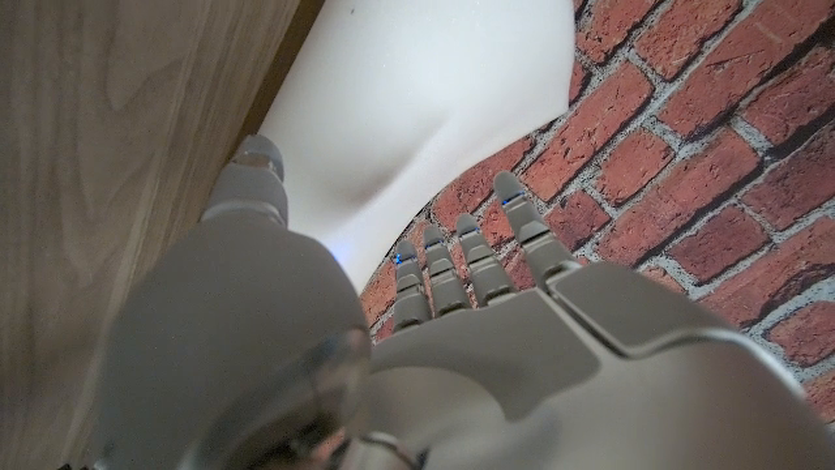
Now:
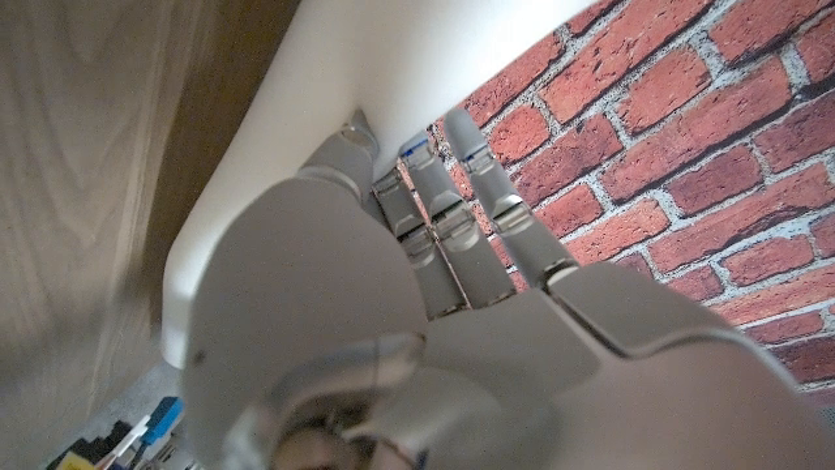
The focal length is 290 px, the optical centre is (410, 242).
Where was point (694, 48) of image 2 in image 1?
[649, 130]
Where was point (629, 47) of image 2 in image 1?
[590, 135]
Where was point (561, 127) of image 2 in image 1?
[546, 204]
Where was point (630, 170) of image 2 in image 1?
[624, 239]
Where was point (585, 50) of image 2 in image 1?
[552, 141]
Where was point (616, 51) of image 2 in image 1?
[580, 139]
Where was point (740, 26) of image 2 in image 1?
[683, 109]
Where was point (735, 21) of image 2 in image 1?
[677, 106]
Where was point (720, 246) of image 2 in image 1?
[756, 315]
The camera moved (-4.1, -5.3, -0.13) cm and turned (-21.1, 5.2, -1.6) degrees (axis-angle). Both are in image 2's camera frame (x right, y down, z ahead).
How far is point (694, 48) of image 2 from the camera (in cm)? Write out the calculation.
Match in image 1: (649, 130)
Lens distortion: small, but non-square pixels can throw off triangulation
Depth by eye ~ 32.2 cm
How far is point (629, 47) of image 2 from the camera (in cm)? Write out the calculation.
Match in image 1: (590, 135)
Lens distortion: small, but non-square pixels can throw off triangulation
Depth by eye ~ 33.6 cm
